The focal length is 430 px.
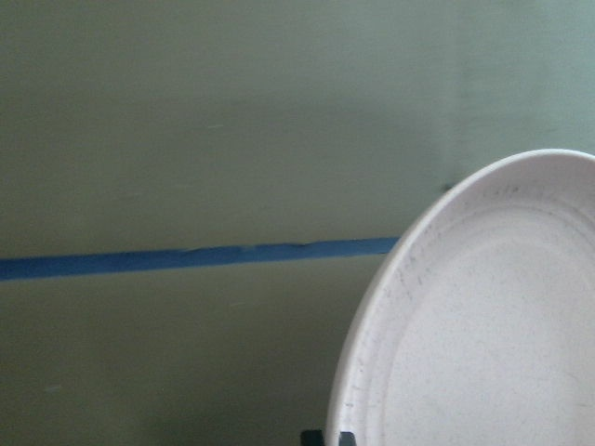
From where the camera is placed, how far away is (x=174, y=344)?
207 millimetres

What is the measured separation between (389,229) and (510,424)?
110mm

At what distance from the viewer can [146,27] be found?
205 mm

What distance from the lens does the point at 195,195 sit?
0.213m

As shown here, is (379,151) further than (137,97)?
Yes

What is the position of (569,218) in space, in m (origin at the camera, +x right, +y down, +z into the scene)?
(0.133, -0.003, 0.211)

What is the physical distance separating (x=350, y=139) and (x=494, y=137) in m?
0.096

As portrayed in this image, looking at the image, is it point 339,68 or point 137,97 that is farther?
point 339,68

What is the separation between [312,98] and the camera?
230 millimetres

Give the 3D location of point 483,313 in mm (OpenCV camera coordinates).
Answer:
(85, 40, 198)

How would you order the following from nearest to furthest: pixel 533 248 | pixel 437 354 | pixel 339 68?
pixel 437 354, pixel 533 248, pixel 339 68

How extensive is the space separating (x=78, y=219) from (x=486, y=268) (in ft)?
0.617

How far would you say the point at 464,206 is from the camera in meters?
0.181

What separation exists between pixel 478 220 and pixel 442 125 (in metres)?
0.085

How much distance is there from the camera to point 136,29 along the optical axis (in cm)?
20.4

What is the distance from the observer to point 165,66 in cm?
20.8

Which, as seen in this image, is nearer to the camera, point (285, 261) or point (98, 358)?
point (98, 358)

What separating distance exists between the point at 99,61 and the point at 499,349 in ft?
0.748

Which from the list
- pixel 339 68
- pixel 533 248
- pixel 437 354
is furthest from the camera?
pixel 339 68

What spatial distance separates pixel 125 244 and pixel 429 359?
14.6 centimetres

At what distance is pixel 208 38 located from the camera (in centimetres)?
21.4

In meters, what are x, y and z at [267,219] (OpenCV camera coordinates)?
(-0.016, -0.003, 0.223)

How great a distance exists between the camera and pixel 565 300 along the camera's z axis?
0.706 ft
